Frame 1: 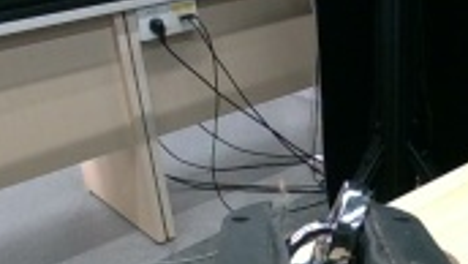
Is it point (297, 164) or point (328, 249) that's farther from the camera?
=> point (297, 164)
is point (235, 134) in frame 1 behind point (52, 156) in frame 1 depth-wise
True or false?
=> true
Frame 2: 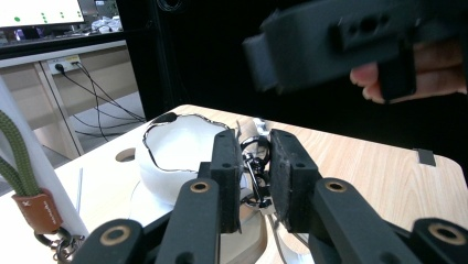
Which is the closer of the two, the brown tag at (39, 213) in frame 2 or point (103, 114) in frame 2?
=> the brown tag at (39, 213) in frame 2
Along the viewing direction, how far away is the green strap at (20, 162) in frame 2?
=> 15 cm
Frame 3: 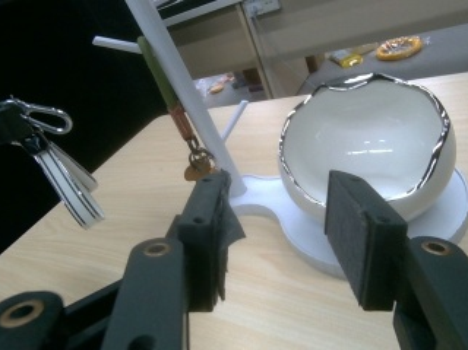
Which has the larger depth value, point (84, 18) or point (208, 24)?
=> point (208, 24)
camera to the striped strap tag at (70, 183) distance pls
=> 27 cm
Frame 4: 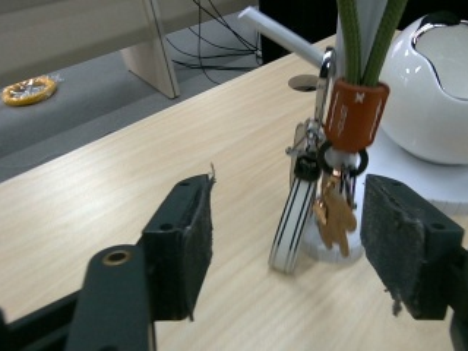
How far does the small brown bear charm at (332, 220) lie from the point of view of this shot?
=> 18 cm
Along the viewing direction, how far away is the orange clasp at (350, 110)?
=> 14 cm
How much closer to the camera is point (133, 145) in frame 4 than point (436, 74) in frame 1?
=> 99 cm
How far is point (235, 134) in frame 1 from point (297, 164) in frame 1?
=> 24 cm
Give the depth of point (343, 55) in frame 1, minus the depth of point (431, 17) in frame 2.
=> 127 cm
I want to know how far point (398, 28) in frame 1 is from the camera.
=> 132 cm
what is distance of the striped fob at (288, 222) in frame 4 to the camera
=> 20 cm
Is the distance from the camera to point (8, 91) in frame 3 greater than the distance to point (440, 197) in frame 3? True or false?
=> true
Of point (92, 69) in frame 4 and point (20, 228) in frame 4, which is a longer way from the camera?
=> point (92, 69) in frame 4
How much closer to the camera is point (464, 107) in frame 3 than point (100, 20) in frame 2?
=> 134 cm
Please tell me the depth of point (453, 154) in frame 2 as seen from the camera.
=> 77 cm
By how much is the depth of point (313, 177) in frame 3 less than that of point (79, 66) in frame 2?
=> 108 cm
